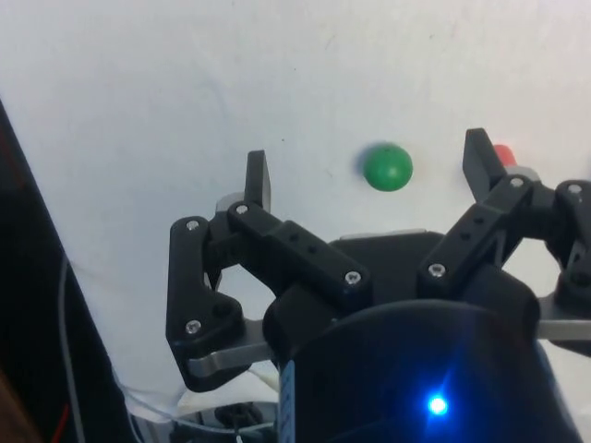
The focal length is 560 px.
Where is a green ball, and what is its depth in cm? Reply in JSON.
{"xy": [388, 168], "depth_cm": 49.2}
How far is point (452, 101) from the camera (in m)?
0.489
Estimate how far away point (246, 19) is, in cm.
45.7
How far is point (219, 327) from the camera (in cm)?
14.0
